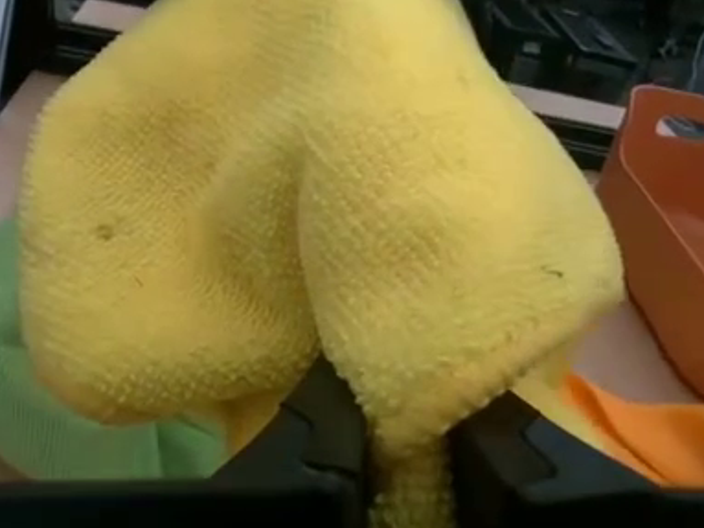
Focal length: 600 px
(1) distance camera point (204, 57)
(in metres) Tell me briefly.
Solution: The camera is 0.110 m from point (204, 57).
(2) What's farther from the viewpoint: point (28, 109) or point (592, 455)? Tell me briefly.
Solution: I'd go with point (28, 109).
(3) Quick one: depth of point (530, 183), in metres? Tell me briefly.
Solution: Close to 0.092 m.
(4) Hey, which is nearer the camera, point (278, 372) or point (355, 440)? Tell me briefly.
Solution: That's point (355, 440).
(5) What's the camera depth reading for point (138, 201), in metres? Tell me briefly.
Solution: I'd estimate 0.110 m.
